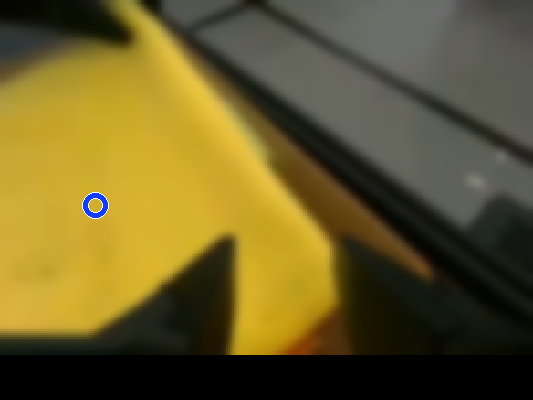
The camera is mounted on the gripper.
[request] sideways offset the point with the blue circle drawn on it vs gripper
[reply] 8.5 centimetres to the left.
